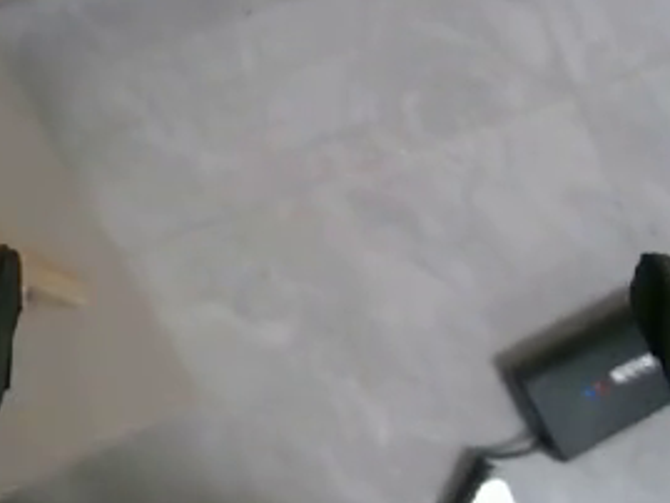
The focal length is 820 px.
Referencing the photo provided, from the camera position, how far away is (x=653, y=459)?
80.7 cm

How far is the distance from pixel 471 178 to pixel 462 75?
10.6 cm

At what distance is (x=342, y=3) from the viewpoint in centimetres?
84.6

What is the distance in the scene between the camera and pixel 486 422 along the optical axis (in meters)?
0.80

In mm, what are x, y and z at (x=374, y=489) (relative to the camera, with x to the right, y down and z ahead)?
(37, 231, 787)

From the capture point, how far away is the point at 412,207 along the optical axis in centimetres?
81.6

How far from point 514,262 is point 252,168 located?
0.894 feet

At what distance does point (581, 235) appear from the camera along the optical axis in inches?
32.24

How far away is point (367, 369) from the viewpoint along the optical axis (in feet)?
2.61

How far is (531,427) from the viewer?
2.617ft

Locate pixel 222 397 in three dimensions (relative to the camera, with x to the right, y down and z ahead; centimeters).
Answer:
(-10.9, 14.0, 77.3)

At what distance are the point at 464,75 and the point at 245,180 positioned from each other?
24.5 cm

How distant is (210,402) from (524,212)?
0.36m

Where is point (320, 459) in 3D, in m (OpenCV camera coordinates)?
(-0.016, 0.201, 0.782)

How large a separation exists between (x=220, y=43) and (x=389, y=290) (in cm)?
30.1

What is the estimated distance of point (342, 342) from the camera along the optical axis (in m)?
0.80

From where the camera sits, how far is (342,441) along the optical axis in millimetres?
786

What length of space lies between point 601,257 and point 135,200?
0.46 meters
